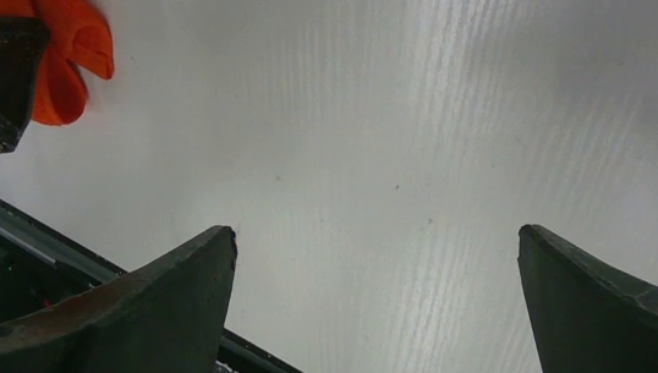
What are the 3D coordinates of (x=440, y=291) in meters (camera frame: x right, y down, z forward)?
(0.053, 0.050, 0.247)

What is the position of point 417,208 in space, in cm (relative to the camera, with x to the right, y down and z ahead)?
(4.0, 1.0, 23.2)

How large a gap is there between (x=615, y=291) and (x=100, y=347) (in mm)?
86

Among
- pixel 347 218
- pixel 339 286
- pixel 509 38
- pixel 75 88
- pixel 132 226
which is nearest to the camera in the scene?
pixel 509 38

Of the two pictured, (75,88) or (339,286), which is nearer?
(339,286)

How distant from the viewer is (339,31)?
211 mm

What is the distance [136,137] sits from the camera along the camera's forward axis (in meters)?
0.332

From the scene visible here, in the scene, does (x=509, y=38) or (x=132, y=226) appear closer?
(x=509, y=38)

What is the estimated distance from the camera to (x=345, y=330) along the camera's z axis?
0.305 meters

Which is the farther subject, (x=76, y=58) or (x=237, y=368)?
(x=237, y=368)

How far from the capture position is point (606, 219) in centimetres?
18.3

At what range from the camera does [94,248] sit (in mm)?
445

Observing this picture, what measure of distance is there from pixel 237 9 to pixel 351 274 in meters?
0.142

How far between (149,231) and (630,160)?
31.1 centimetres

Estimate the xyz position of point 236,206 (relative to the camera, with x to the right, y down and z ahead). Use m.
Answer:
(-0.051, 0.011, 0.307)

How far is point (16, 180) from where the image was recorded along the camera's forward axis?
0.467 m

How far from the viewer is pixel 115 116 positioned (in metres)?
0.334

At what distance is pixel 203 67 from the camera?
26.8cm

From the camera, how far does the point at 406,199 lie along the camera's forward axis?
0.233 m

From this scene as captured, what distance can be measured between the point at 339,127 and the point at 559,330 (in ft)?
0.471

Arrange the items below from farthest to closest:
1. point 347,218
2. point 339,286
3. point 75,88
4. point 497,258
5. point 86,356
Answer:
point 75,88, point 339,286, point 347,218, point 497,258, point 86,356

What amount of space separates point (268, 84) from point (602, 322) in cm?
18.9

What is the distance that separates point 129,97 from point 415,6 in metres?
0.194
